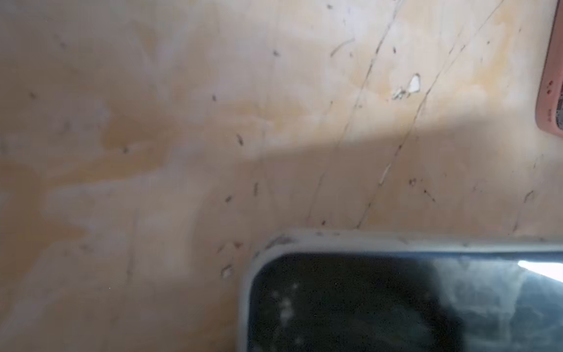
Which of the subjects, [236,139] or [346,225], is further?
[346,225]

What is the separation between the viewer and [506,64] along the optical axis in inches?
5.65

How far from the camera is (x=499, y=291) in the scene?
0.085 metres

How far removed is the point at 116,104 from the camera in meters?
0.080

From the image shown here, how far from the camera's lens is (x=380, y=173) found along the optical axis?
11.7 cm

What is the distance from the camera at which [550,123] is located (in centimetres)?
16.0

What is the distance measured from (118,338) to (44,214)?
0.031m

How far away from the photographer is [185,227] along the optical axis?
89mm

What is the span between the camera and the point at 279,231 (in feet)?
0.333

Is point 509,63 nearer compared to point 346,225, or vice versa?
point 346,225

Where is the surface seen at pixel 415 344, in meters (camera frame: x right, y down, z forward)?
(0.039, 0.046, 0.089)

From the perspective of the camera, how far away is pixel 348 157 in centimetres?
10.9

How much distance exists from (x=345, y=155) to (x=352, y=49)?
3.1cm

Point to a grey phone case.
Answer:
(434, 243)

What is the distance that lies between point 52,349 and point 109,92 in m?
0.053

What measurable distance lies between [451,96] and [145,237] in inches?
4.68

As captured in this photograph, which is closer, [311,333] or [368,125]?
[311,333]

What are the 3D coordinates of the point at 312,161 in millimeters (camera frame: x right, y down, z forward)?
(10, -4, 103)
